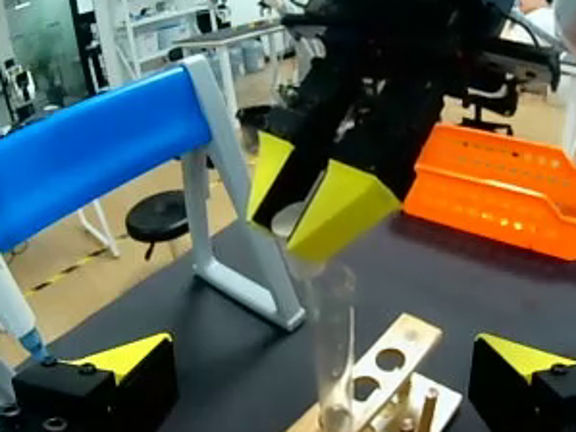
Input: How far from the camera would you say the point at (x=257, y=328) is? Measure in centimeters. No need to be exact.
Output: 42 centimeters
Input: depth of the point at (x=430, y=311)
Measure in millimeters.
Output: 407 millimeters
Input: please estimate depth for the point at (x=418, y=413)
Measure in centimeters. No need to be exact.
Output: 30 centimeters
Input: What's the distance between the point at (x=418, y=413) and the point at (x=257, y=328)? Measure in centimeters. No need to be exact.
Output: 19 centimeters
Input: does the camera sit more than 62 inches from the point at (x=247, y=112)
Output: Yep
